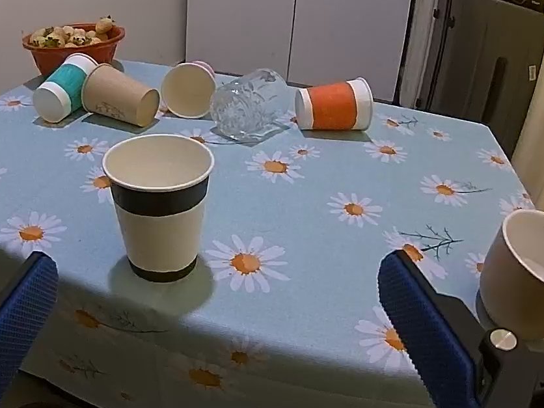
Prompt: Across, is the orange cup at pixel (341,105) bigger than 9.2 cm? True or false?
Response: false

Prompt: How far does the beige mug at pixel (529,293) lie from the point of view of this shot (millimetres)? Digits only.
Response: 195

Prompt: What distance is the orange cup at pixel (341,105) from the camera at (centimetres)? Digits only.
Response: 49.3

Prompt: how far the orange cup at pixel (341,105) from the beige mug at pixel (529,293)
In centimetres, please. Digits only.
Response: 33.8

